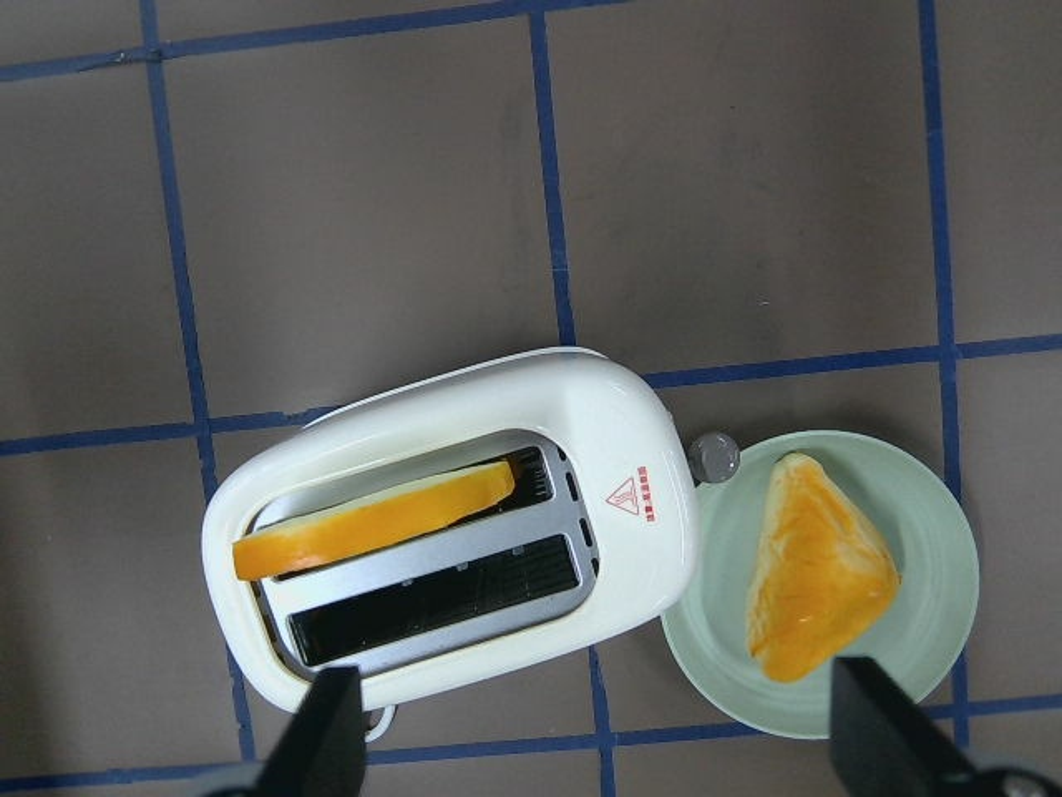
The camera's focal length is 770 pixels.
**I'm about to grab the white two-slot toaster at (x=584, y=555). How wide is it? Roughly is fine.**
Roughly 14 cm.

